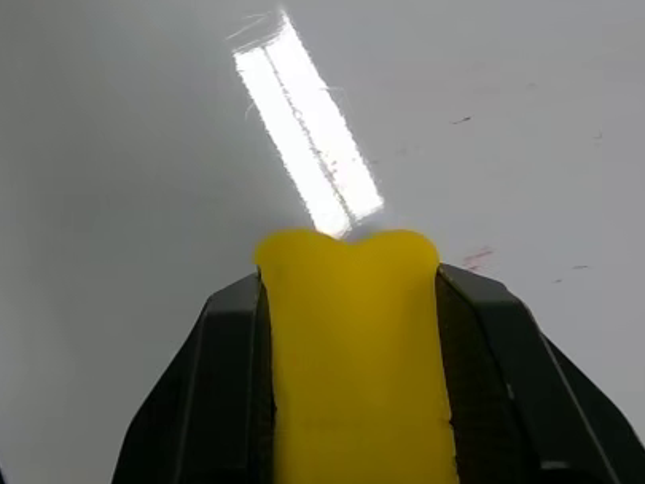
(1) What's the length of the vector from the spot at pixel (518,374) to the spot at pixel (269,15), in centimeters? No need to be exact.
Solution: 11
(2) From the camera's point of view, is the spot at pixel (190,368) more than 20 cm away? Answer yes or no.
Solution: No.
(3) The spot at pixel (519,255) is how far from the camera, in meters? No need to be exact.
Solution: 0.13
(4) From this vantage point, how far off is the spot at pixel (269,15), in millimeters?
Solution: 144
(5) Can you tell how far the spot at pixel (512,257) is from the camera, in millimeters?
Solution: 133
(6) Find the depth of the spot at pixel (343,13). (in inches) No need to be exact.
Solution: 6
